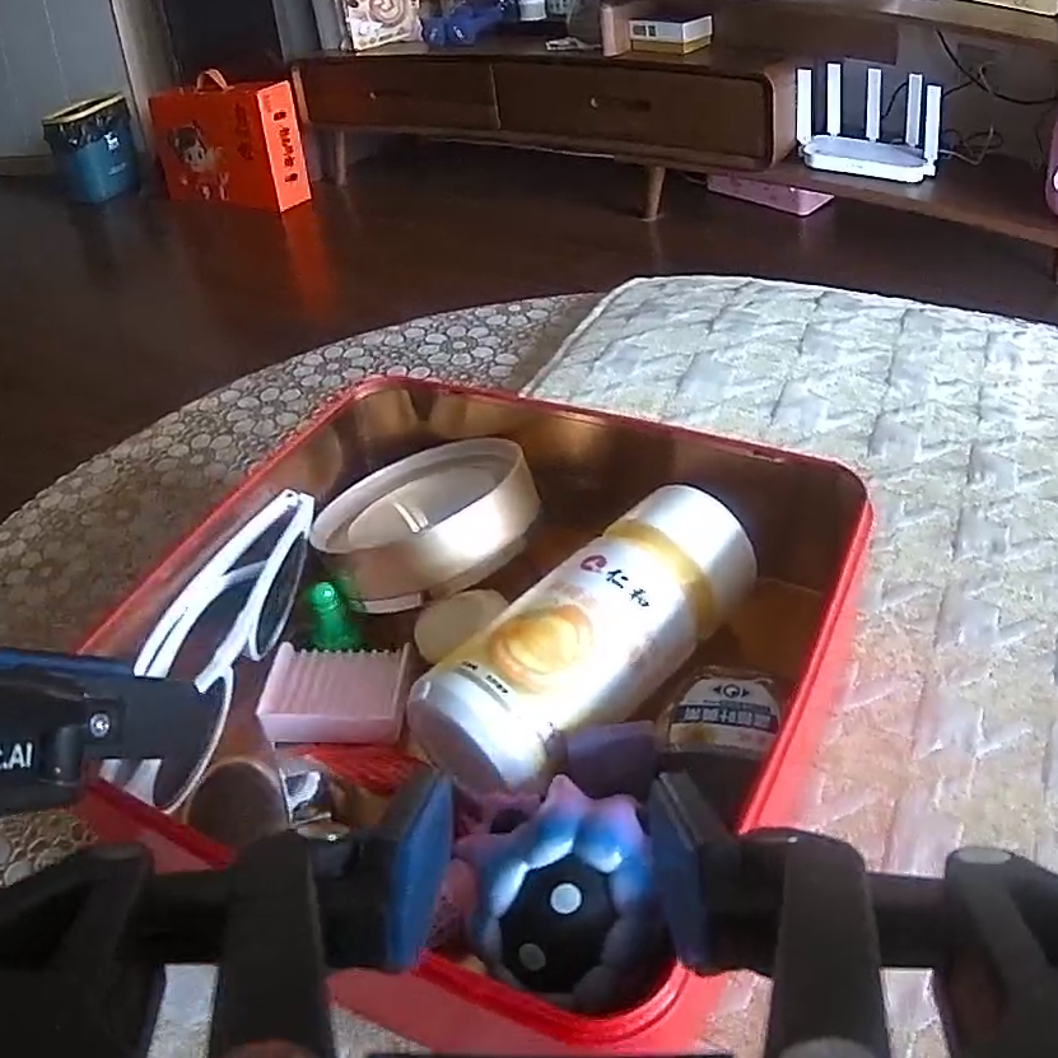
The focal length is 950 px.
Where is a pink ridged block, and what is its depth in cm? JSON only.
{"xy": [339, 691], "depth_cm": 26.9}
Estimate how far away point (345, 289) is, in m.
1.674
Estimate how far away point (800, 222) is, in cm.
169.3
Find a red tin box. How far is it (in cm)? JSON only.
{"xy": [835, 621], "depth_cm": 22.5}
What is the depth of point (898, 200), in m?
1.423
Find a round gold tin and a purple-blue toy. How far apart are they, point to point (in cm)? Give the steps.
Round gold tin: at (434, 520), depth ≈ 28.8 cm
Purple-blue toy: at (568, 889), depth ≈ 18.3 cm
Difference across the image ≈ 8.8 cm
Depth difference = 28.8 - 18.3 = 10.5 cm
Straight-line distance = sqrt(difference across the image^2 + depth difference^2) = sqrt(8.8^2 + 10.5^2) = 13.7 cm
